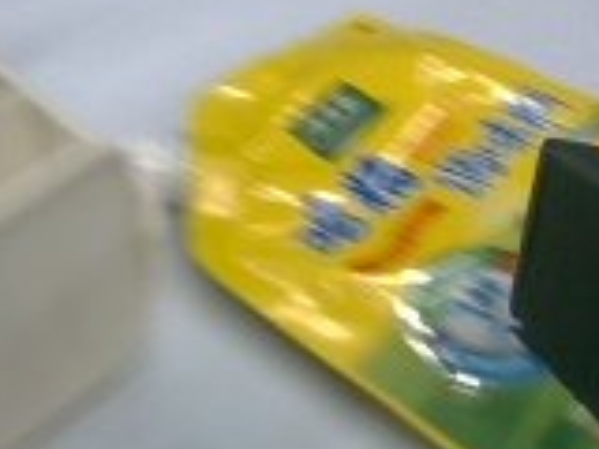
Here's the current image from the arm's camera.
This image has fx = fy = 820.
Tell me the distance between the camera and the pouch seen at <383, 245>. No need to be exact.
24 cm.
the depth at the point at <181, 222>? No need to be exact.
26 cm.
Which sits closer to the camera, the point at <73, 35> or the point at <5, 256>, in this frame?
The point at <5, 256>.
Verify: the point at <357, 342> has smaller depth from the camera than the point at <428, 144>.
Yes.
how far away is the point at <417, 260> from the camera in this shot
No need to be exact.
23 cm.
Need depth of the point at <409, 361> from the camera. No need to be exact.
21 cm.
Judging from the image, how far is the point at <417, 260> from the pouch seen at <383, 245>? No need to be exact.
1 cm.
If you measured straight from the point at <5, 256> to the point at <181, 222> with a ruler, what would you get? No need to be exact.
11 cm.
